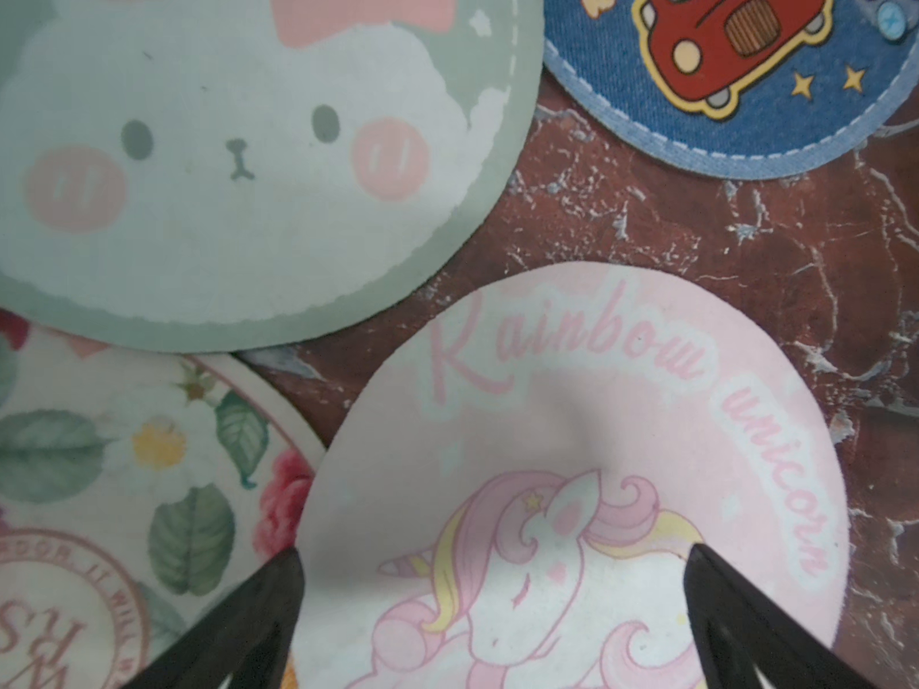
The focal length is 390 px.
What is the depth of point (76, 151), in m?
0.095
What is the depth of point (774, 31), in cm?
13.0
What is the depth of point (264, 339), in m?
0.103
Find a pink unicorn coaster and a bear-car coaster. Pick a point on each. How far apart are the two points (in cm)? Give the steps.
Pink unicorn coaster: pixel (591, 424), depth ≈ 12.1 cm
Bear-car coaster: pixel (744, 89), depth ≈ 12.8 cm
Gap in the image plane ≈ 11.5 cm
Depth gap = 12.8 − 12.1 = 0.7 cm
Straight-line distance = √(gap in the image plane² + depth gap²) = √(11.5² + 0.7²) = 11.5 cm
